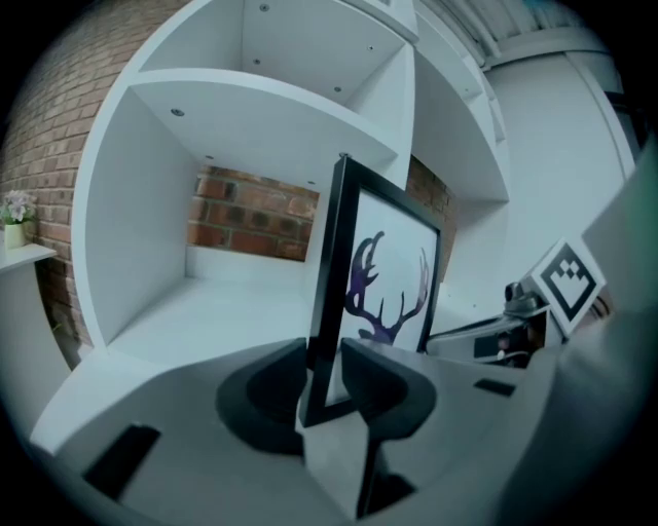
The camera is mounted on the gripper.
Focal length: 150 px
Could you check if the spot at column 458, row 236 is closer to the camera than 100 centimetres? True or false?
true
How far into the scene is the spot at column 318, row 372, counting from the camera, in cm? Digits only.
9.7
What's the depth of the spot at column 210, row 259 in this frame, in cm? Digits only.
27.2
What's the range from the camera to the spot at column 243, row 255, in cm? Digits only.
29.9
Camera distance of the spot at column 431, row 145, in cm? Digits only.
34.7
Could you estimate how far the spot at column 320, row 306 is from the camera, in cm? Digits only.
9.8
